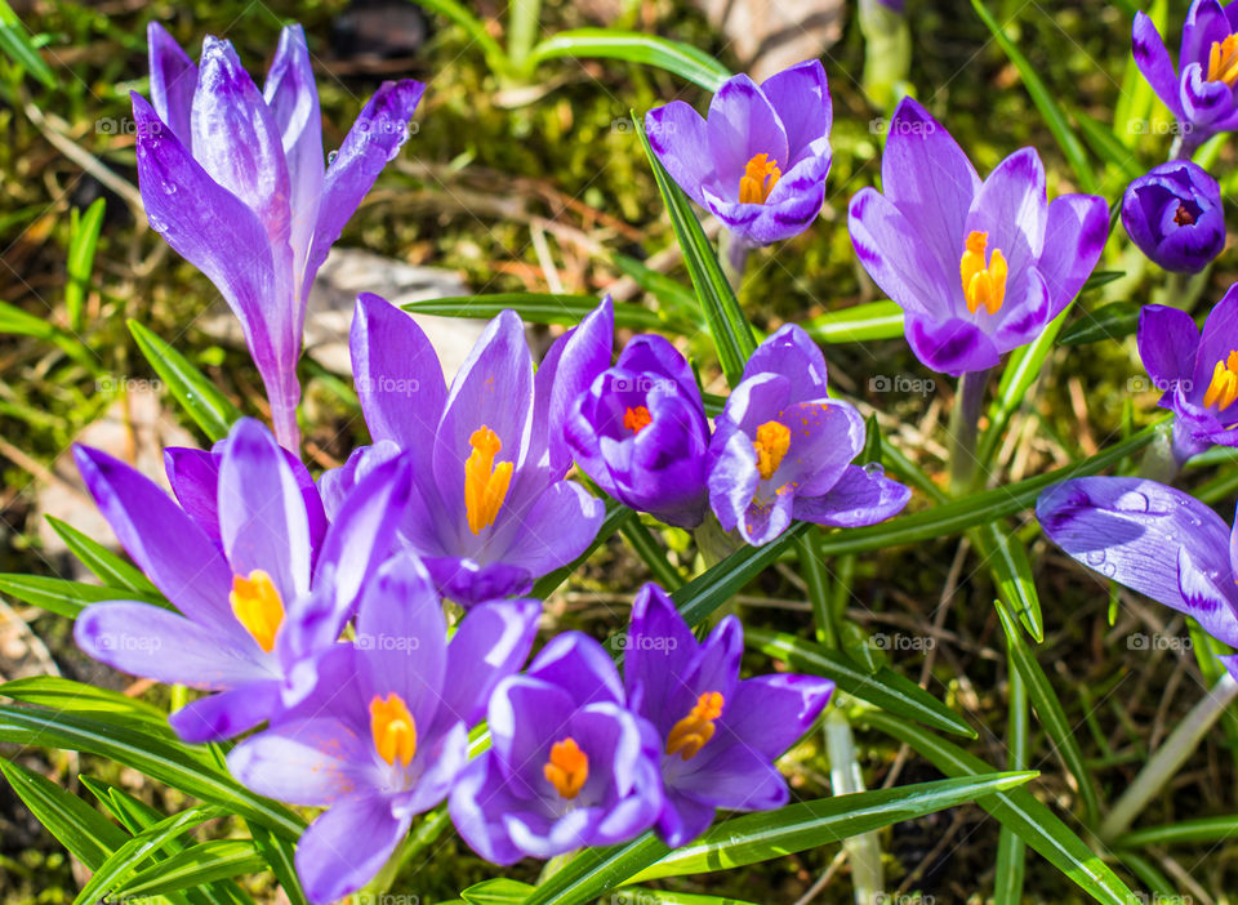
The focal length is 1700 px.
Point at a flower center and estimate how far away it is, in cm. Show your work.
Pixel: (485, 480)
Opposite edges: (480, 533), (486, 427)
Size in the image = sqrt((486 - 480)^2 + (533 - 427)^2) = 106 px
Physical size: about 1.9 cm
Depth = focal length * physical size / size in the image = 1700 * 1.9 / 106 = 30.5 cm
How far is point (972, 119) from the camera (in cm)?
48.2
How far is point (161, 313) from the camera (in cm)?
44.5
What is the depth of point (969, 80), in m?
0.491
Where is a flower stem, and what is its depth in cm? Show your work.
Pixel: (966, 431)
Opposite edges: (958, 495), (972, 371)
Size in the image = sqrt((972 - 958)^2 + (495 - 371)^2) = 125 px
Physical size: about 2.7 cm
Depth = focal length * physical size / size in the image = 1700 * 2.7 / 125 = 36.7 cm
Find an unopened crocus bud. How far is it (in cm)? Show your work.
Pixel: (1176, 215)
Opposite edges: (1153, 169), (1201, 270)
Size in the image = sqrt((1201 - 1153)^2 + (270 - 169)^2) = 112 px
Physical size: about 2.2 cm
Depth = focal length * physical size / size in the image = 1700 * 2.2 / 112 = 33.4 cm
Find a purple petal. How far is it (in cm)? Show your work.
Pixel: (298, 136)
Opposite edges: (290, 25), (303, 270)
Size in the image = sqrt((303 - 290)^2 + (270 - 25)^2) = 245 px
Physical size: about 4.7 cm
Depth = focal length * physical size / size in the image = 1700 * 4.7 / 245 = 32.6 cm
